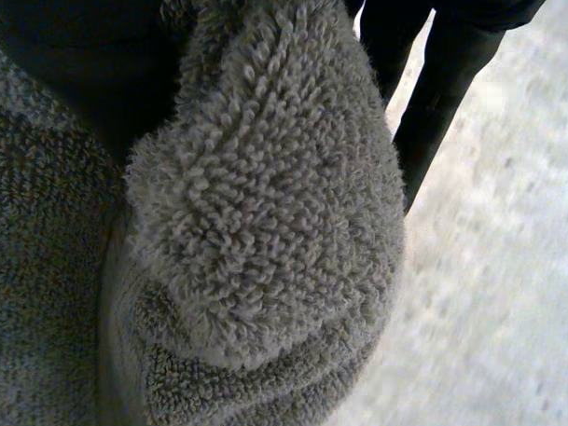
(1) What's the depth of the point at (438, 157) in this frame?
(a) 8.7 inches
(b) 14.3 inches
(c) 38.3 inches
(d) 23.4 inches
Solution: (d)
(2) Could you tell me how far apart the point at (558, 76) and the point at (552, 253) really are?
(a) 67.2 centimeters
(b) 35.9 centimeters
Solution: (b)
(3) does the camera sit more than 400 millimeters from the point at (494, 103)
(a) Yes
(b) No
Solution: (a)
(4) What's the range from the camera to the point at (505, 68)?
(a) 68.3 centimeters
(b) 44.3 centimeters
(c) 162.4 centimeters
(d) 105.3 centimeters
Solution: (a)
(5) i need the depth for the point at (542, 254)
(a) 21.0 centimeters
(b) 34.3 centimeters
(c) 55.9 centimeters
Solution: (c)
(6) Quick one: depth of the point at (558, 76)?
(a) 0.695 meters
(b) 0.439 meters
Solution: (a)
